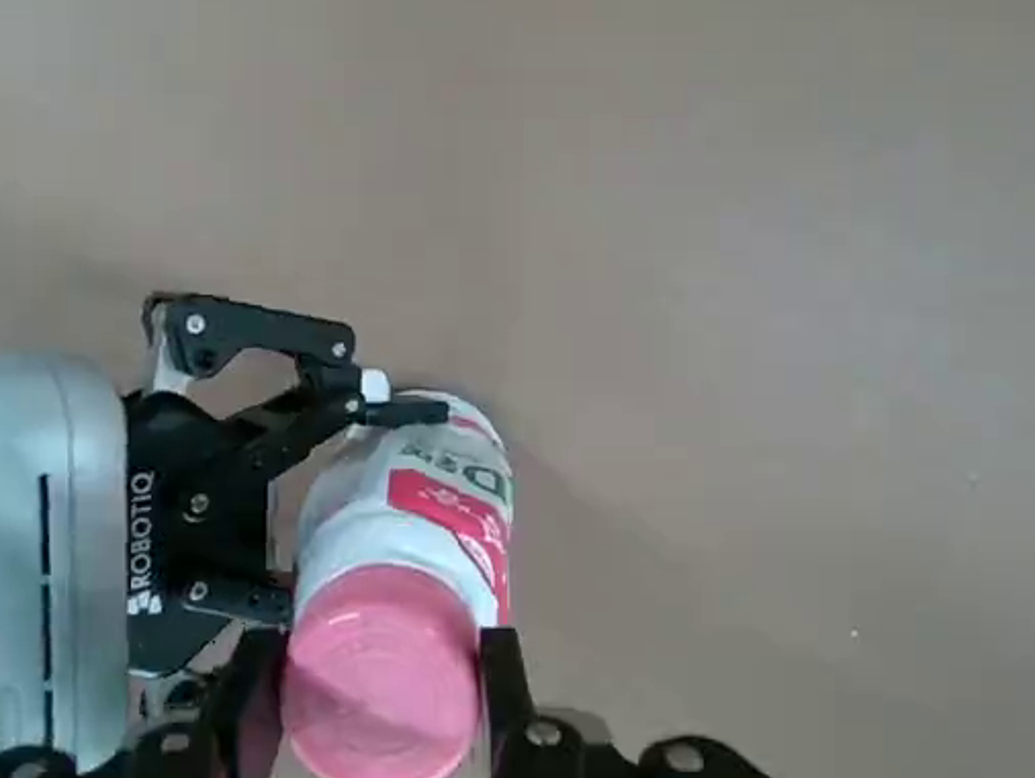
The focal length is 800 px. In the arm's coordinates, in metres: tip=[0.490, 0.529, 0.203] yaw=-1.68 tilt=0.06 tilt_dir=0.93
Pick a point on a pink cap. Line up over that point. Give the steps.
Pink cap: at (381, 682)
Spot straight below the gripper: (384, 660)
Error right in the picture: about 0.000 m
Error up in the picture: about 0.000 m
Picture right, in the arm's axes = (cos(yaw), sin(yaw)) = (cos(-1.68), sin(-1.68)) = (-0.109, -0.994)
Picture up, in the arm's axes = (-sin(yaw), cos(yaw)) = (0.994, -0.109)
Move = error right * picture right + error up * picture up = 0.000 * (-0.109, -0.994) + 0.000 * (0.994, -0.109) = (0.000, 0.000) m
Goal = tip + move = (0.490, 0.529) + (0.000, 0.000) = (0.490, 0.529) m
Distance to move = sqrt(0.000^2 + 0.000^2) = 0.000 m
Lined up already (within 0.02 m)? 0.000 < 0.02, so yes
